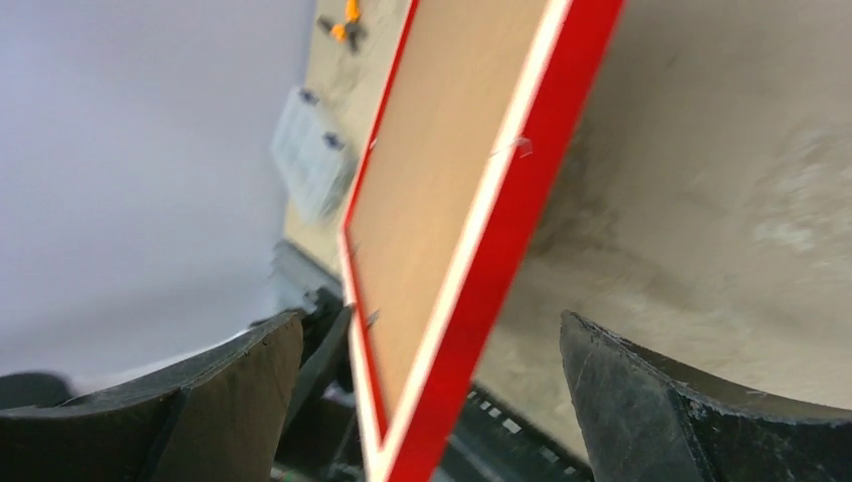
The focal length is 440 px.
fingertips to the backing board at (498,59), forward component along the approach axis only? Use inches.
5.5 inches.
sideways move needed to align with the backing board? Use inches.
Right by 1.4 inches.
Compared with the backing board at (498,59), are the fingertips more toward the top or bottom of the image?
Bottom.
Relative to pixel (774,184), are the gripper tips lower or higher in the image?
Lower.
